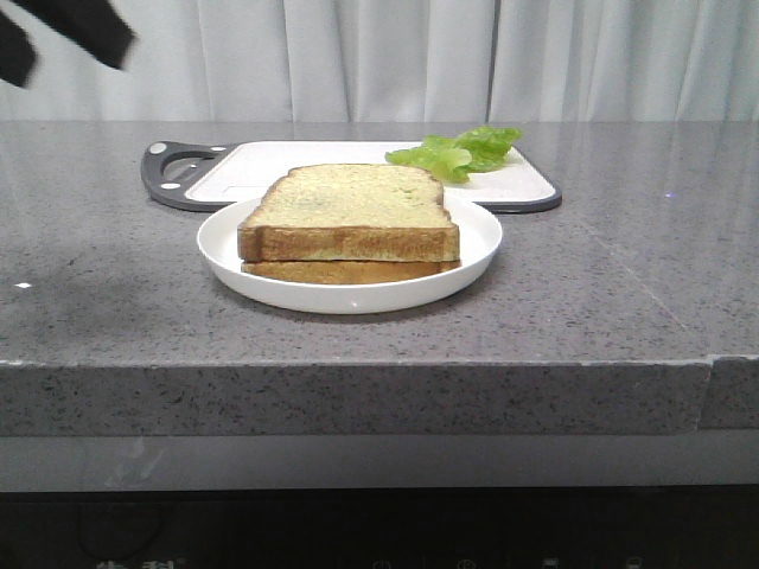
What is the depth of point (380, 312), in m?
0.289
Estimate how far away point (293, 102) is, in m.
0.833
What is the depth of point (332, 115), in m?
0.841
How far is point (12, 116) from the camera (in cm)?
84.8
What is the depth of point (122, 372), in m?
0.259
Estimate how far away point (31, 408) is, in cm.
26.6
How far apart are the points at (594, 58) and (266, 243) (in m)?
0.709
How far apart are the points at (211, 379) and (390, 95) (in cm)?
66.5
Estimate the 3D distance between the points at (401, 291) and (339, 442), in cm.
8.6
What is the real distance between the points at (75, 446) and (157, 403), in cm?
6.8
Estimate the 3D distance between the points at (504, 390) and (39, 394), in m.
0.210
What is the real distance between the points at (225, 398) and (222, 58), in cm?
66.9
